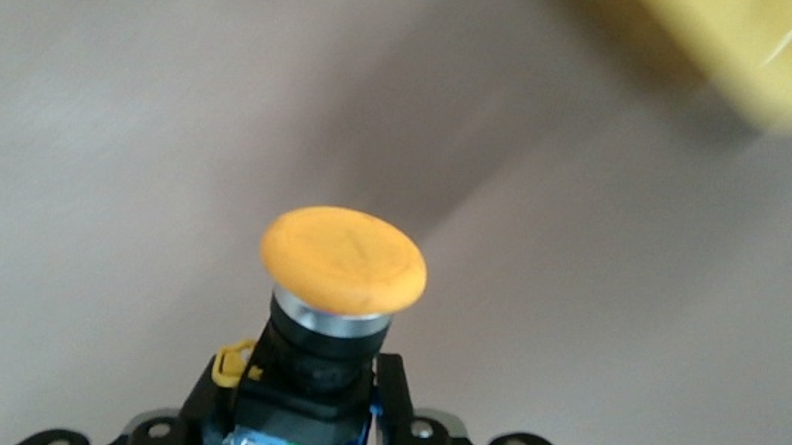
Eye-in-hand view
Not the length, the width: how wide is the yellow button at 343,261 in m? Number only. 0.036
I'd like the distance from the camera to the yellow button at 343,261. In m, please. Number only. 0.119
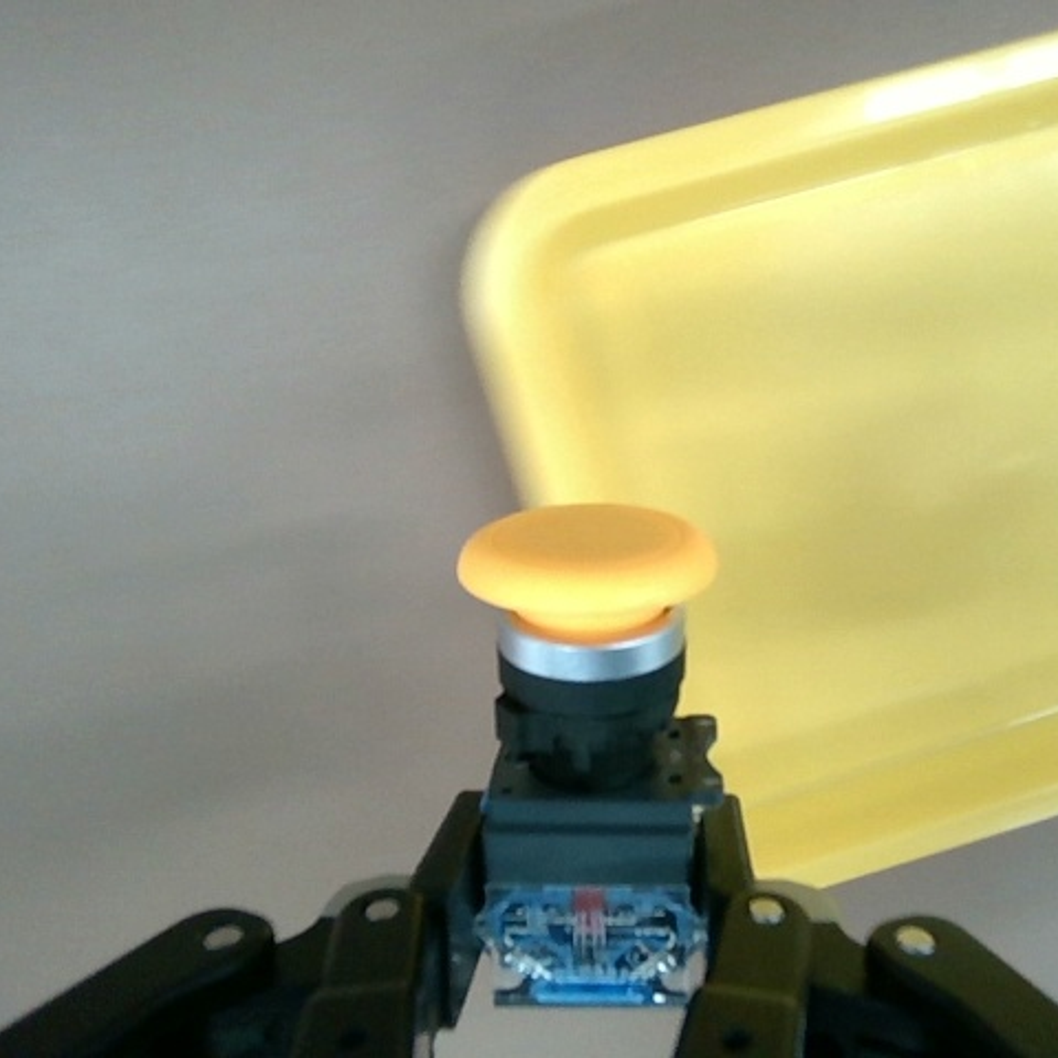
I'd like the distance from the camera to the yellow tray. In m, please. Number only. 0.297
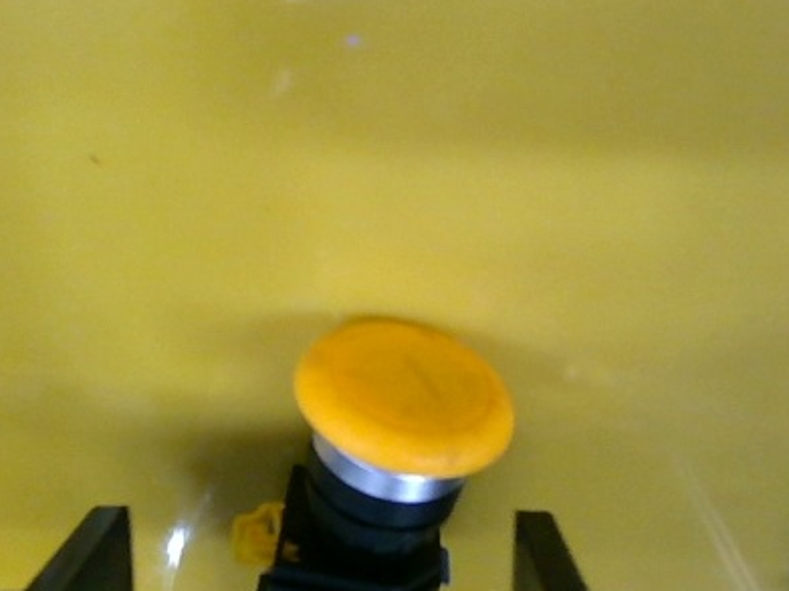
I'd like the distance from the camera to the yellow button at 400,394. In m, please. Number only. 0.136
